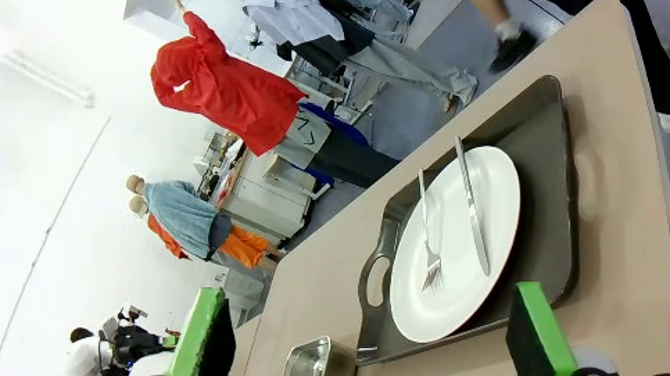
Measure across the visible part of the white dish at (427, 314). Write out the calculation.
Physical span: about 25.6 cm
Edges: (412, 341), (498, 148)
Apparent span = sqrt((498 - 412)^2 + (341 - 148)^2) = 211 px
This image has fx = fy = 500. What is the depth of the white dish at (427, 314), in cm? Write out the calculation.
Distance = focal length * physical span / apparent span = 500 * 25.6 / 211 = 60.7 cm
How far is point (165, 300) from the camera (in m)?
4.470
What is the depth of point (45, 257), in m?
3.902
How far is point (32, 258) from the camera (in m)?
3.814
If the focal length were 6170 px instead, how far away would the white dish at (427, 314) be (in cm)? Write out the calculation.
Distance = focal length * physical span / apparent span = 6170 * 25.6 / 211 = 748.6 cm
